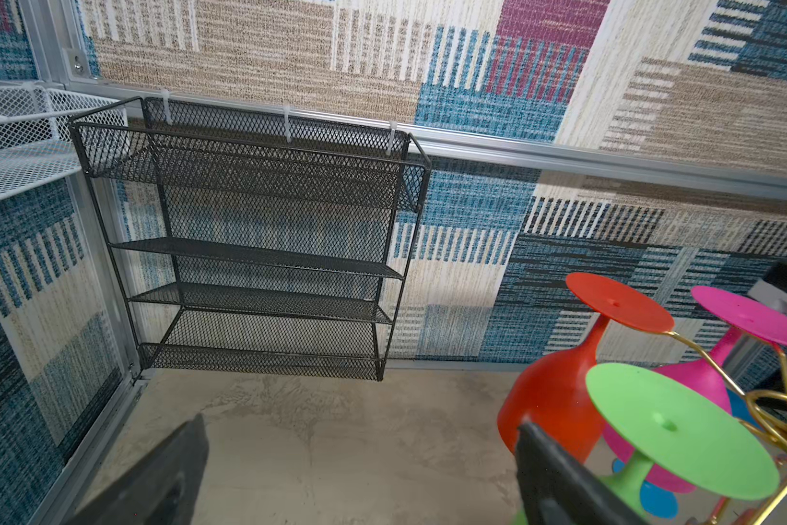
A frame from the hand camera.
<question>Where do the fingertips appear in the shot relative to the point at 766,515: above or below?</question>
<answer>In the shot, the fingertips are above the point at 766,515.</answer>
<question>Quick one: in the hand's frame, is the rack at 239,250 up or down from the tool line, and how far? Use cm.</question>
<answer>Move 10.7 cm down.</answer>
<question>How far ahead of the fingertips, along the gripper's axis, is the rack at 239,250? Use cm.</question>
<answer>34.7 cm in the pointing direction.</answer>
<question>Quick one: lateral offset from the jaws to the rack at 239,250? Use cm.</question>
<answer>Just about 16.3 cm to the left.</answer>
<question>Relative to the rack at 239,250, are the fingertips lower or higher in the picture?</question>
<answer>The fingertips are lower in the picture.</answer>
